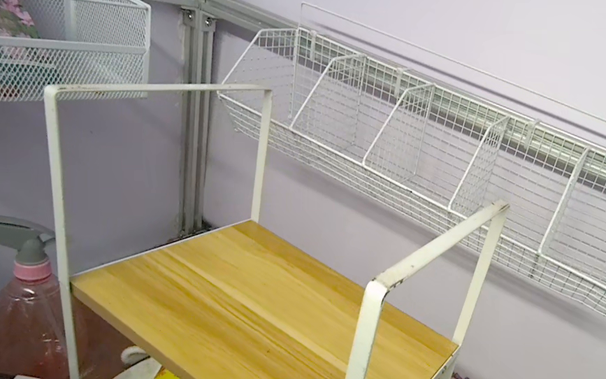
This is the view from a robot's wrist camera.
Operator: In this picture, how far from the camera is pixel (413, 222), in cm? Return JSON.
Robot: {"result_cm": 70}
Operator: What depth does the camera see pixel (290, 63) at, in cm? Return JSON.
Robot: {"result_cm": 78}
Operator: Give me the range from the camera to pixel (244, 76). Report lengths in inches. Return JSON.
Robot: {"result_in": 33}
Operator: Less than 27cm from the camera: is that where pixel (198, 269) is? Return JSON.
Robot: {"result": false}
